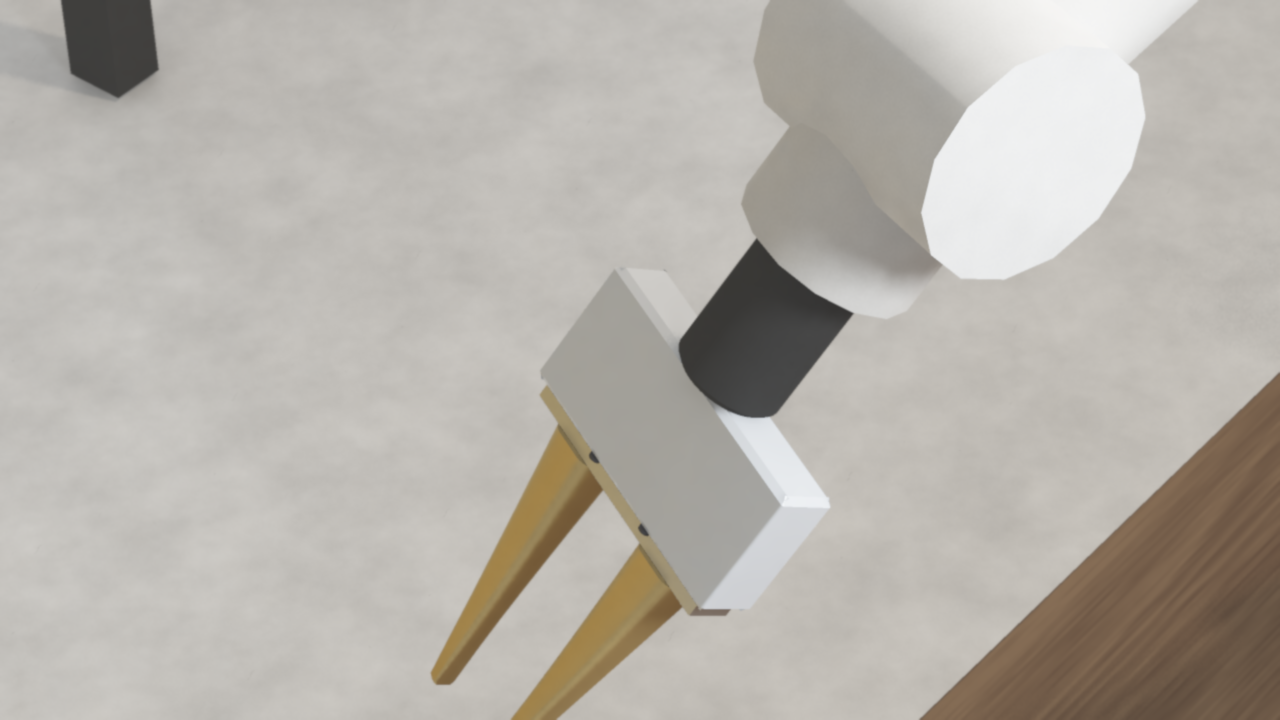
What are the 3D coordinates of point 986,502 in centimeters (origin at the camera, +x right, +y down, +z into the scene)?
(22.1, 9.1, 281.4)

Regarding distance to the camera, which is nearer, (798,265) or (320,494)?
(798,265)

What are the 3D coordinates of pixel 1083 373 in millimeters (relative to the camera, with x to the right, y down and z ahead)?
(292, 9, 2906)

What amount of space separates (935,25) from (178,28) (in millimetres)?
1906

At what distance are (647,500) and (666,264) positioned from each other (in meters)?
1.535

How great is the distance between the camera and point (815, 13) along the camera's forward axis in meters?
1.390

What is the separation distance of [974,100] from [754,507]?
6.74 inches

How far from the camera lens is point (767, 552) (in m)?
1.445

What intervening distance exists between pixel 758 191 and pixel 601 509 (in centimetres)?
140.9

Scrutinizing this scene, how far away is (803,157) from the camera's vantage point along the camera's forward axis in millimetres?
1401

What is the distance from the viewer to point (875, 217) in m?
1.391

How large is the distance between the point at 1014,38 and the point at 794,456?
176 mm

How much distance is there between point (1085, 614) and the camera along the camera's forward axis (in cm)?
184.7

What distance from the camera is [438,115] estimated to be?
313.0 centimetres

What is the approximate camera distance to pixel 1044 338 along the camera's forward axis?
293.3 centimetres

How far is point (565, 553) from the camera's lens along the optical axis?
278.8cm

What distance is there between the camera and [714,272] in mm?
2993

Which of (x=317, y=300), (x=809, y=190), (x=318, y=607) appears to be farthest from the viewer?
(x=317, y=300)

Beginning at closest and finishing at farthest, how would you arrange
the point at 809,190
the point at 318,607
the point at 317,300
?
the point at 809,190 → the point at 318,607 → the point at 317,300

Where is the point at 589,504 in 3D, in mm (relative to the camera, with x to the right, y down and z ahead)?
(-17, 50, 1511)

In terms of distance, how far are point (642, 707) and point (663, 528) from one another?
123.0cm

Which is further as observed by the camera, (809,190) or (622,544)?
(622,544)

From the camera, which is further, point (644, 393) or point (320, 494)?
point (320, 494)
